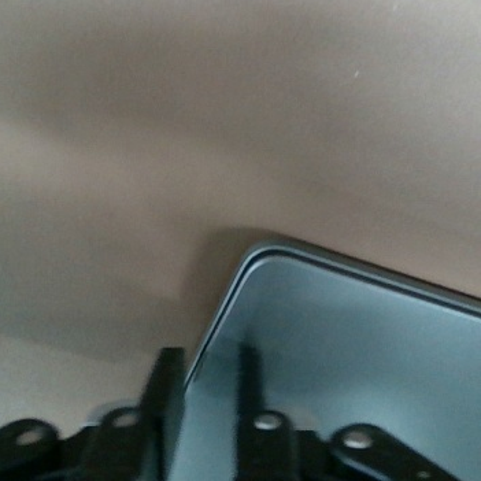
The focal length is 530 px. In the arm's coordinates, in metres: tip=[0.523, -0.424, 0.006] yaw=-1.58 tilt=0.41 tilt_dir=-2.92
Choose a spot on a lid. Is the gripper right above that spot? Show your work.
Lid: pixel (418, 393)
Going straight down, the gripper lands at: (210, 370)
Gap right in the picture ≈ 0.071 m
Gap up in the picture ≈ -0.020 m
Picture right, in the arm's axes = (cos(yaw), sin(yaw)) = (cos(-1.58), sin(-1.58)) = (-0.009, -1.000)
Picture up, in the arm's axes = (-sin(yaw), cos(yaw)) = (1.000, -0.009)
Move = gap right × picture right + gap up × picture up = 0.071 × (-0.009, -1.000) + (-0.020) × (1.000, -0.009) = (-0.021, -0.071) m
Target = tip + move = (0.523, -0.424) + (-0.021, -0.071) = (0.502, -0.495) m
Distance to move = √((-0.021)² + (-0.071)²) = 0.074 m
Lined up (within 0.02 m)? 0.074 ≥ 0.02, so no
